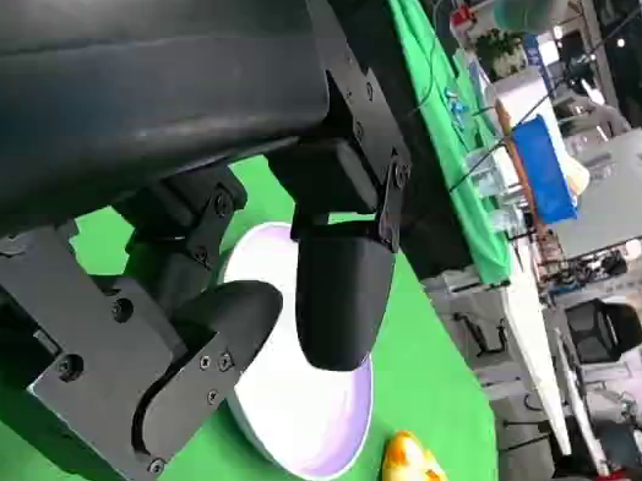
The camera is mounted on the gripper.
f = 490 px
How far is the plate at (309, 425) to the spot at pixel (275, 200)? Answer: roughly 7.8 in
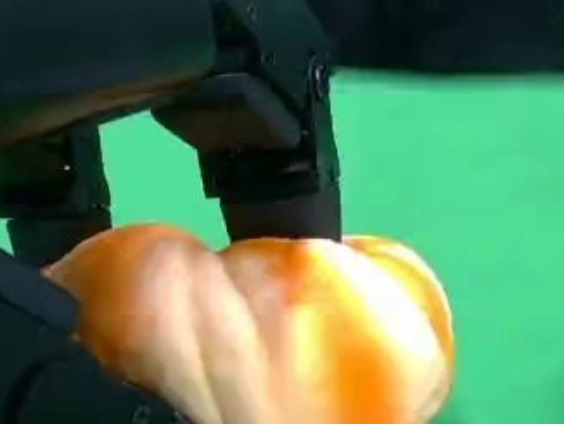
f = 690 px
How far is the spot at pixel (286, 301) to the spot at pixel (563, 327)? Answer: roughly 5.3 in
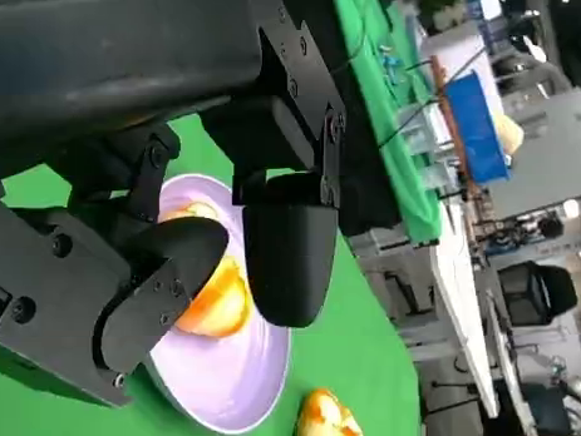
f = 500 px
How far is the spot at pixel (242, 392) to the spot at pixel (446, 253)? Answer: roughly 34.8 in
